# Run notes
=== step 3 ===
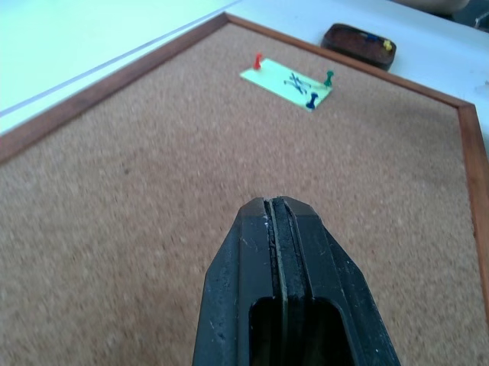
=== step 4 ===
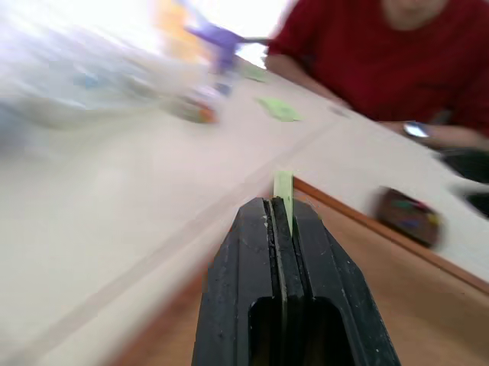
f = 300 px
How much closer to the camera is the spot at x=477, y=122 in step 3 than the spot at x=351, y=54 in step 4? 0.506 meters
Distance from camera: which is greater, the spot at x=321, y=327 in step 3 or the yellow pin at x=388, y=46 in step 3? The yellow pin at x=388, y=46 in step 3
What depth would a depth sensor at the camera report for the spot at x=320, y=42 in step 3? 0.394 meters
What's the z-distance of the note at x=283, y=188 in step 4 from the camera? 0.093 meters
